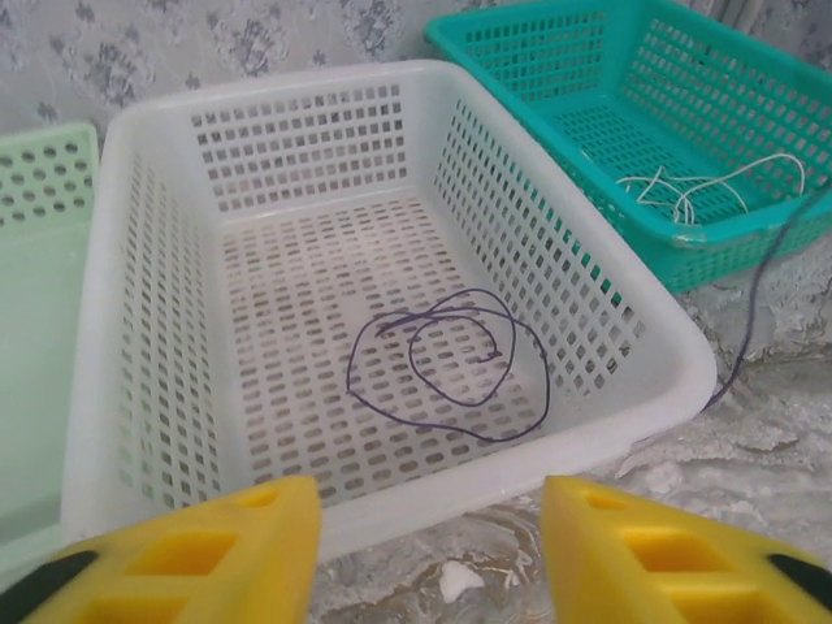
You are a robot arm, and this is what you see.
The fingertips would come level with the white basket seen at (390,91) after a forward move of 15 inches.
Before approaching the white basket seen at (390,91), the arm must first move 1 inch to the left and 2 inches up.
